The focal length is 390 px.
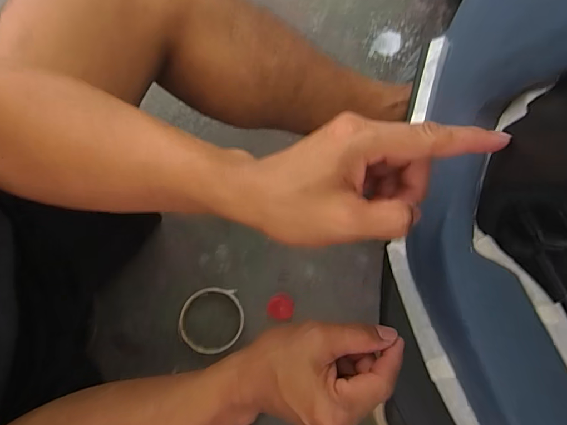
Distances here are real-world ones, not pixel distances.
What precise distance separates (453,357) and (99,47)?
0.400m

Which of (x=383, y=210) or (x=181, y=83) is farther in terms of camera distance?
(x=181, y=83)

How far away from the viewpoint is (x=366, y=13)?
631mm

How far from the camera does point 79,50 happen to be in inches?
13.24

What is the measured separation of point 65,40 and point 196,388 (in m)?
0.310

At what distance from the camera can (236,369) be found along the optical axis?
0.300 meters

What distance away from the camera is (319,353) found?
0.955 feet

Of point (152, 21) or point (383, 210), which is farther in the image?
point (152, 21)

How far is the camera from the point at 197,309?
1.689 ft

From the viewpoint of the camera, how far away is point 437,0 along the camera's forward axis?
642 millimetres

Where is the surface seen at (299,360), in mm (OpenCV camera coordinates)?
(11, 108, 289)

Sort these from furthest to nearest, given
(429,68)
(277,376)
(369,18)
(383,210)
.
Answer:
(369,18), (429,68), (277,376), (383,210)

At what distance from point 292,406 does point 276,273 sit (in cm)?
26.6

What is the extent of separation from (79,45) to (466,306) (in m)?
0.385

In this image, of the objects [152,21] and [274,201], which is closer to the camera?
[274,201]

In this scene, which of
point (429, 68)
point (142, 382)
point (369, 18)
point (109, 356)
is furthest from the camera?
point (369, 18)

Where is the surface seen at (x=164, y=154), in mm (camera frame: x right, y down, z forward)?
(-76, -37, 250)

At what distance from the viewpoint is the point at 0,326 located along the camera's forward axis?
1.037ft

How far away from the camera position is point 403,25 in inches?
24.73

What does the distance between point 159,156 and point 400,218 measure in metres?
0.153

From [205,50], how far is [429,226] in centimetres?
26.1

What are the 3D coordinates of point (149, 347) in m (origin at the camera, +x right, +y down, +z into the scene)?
(-0.172, 0.174, 0.496)

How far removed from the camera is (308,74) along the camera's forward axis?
0.410 meters
